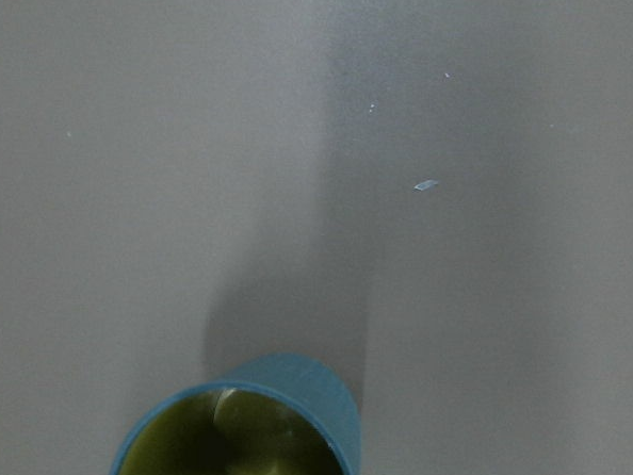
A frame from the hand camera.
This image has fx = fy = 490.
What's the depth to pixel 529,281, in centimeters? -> Maybe 26.4 cm.
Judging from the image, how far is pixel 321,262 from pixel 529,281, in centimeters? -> approx 11.1 cm
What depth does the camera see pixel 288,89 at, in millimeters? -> About 283 mm.
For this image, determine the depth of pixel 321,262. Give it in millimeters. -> Depth: 270 mm.
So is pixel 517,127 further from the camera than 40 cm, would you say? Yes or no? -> No.
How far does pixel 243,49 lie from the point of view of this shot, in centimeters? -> Pixel 243,49 sits about 28.7 cm away.
